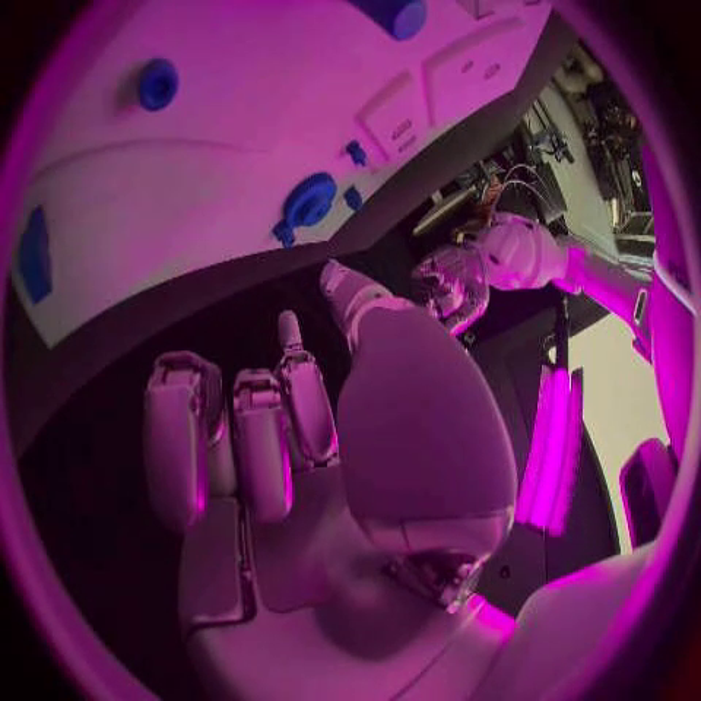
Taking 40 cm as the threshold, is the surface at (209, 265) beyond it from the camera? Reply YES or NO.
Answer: NO
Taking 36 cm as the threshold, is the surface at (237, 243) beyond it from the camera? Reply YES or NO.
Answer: NO
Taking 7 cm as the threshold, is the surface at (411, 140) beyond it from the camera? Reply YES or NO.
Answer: YES
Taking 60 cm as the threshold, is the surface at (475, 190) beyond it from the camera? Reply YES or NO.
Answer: YES
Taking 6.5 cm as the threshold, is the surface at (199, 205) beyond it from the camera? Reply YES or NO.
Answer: YES
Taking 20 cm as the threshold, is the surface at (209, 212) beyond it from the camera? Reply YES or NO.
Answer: NO
